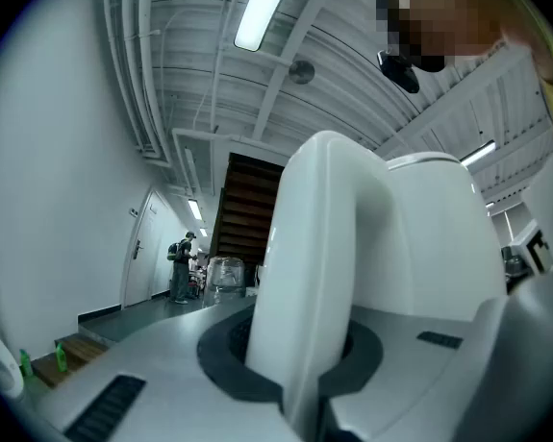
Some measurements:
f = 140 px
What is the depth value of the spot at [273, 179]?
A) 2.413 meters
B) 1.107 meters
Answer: A)
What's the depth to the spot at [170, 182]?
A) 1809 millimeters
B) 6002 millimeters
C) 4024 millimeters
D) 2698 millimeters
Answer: D)
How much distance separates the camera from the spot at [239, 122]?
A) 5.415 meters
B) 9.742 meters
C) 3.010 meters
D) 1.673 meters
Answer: D)
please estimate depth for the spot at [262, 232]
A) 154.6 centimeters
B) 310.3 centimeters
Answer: B)
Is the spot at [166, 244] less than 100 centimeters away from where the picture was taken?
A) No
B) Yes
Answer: A)
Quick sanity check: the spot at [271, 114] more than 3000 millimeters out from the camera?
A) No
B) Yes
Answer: A)
